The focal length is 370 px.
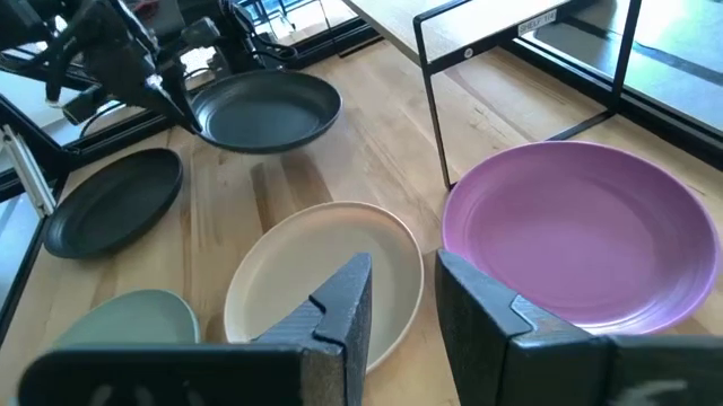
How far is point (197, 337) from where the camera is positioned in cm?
32.6

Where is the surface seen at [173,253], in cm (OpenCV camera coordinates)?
(-23.3, 5.9, 43.5)

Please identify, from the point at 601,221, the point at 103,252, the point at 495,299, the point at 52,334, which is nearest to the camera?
the point at 495,299

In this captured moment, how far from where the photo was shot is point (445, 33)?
0.276 m

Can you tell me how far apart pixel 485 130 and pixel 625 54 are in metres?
0.149

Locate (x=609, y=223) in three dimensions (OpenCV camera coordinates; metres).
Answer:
(0.204, 0.017, 0.309)

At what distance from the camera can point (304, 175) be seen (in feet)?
1.528

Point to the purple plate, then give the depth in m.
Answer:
(582, 230), 0.312 m

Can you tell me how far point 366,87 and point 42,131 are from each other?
21.06 inches

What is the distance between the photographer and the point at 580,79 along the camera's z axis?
431 mm

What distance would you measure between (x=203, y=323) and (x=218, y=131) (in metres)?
0.237

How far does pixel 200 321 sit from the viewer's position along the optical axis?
358mm

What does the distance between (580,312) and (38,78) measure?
0.741 meters

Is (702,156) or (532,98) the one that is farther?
(532,98)

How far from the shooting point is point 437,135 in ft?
1.098

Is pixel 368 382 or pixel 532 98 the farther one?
pixel 532 98

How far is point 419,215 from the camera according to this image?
0.375m

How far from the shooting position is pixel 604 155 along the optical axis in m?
0.332
